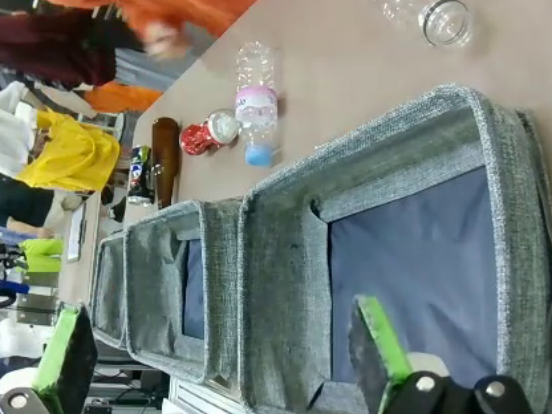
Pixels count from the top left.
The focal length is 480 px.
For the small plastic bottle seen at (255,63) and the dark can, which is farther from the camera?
The dark can is further away.

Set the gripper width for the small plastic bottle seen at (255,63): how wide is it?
Just about 2.1 inches.

